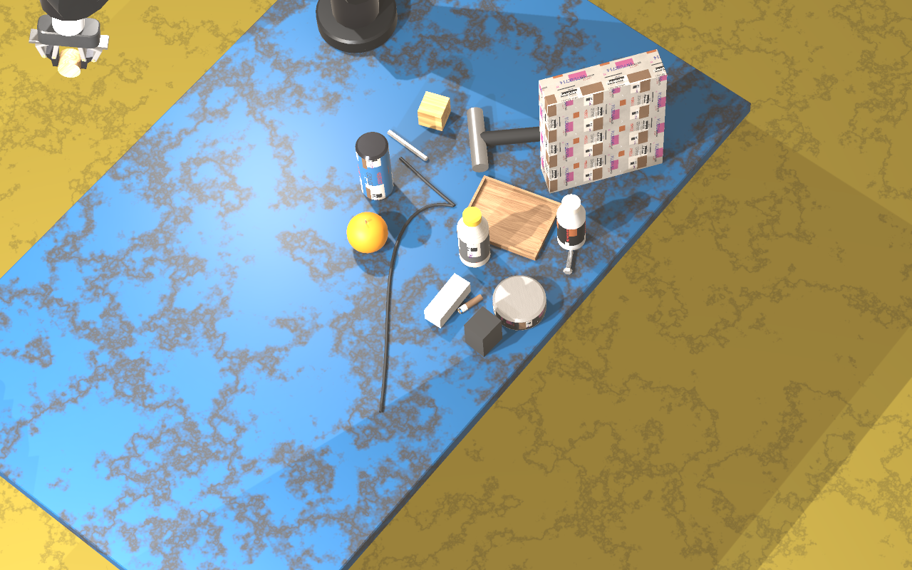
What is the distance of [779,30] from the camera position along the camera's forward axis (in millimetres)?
5231

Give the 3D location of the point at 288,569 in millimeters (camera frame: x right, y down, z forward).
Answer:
(-254, 432, 3835)

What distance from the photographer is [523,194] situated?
4128 millimetres

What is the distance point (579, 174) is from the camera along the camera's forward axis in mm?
4102

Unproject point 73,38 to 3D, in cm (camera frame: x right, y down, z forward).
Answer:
(-57.0, -36.6, 376.2)

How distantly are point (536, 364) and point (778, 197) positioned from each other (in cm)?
60.8

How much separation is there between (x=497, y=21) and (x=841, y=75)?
44.61 inches

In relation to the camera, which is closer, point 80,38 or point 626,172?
point 80,38

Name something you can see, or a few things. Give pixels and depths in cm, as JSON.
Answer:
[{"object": "block", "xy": [483, 331], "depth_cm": 394.6}, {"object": "tray", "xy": [515, 216], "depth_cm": 410.8}]

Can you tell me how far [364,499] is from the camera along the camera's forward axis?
3885 mm

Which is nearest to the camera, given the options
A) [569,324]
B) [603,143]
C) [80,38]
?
[80,38]

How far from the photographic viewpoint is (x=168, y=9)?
17.467 ft

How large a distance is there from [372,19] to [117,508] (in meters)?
0.95

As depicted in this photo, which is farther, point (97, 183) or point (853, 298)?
point (853, 298)

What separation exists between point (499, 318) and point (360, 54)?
1.947 ft

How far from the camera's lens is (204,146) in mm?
4203

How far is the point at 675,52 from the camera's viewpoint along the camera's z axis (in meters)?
5.22

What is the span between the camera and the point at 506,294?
4.00m
